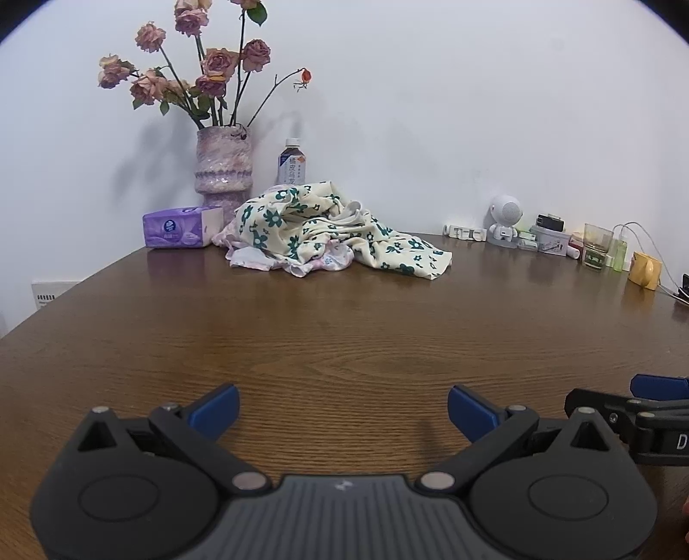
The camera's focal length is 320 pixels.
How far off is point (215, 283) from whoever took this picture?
0.388 m
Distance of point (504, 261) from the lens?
0.585 m
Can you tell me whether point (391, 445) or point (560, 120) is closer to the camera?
point (391, 445)
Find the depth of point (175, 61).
0.570 m
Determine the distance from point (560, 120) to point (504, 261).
0.506 m
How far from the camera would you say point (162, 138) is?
0.670 m
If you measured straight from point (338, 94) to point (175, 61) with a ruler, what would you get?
0.466 m
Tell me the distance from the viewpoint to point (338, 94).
0.635 m
